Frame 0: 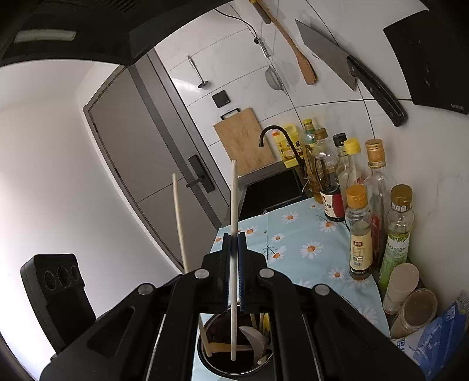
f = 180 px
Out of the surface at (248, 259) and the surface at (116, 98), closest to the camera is the surface at (248, 259).
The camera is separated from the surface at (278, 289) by 6.5 cm.
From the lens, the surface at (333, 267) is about 33.7 cm away.
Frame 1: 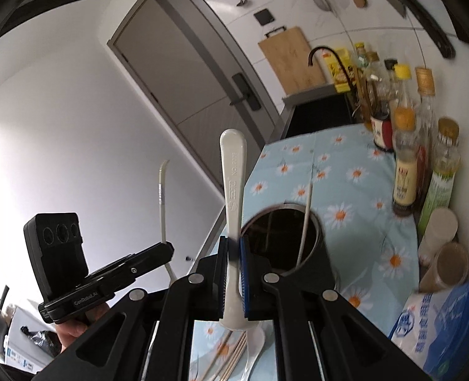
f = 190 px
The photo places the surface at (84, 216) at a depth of 100.0 cm.
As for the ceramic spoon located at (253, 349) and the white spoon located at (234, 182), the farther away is the ceramic spoon.
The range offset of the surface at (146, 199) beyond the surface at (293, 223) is 117.3 cm.
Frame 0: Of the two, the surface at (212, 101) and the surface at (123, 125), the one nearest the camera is the surface at (212, 101).
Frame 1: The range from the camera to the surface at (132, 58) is 111.9 cm.
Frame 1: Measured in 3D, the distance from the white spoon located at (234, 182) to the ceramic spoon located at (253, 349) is 29.4 cm.
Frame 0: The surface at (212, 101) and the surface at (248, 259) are 109.5 cm apart.
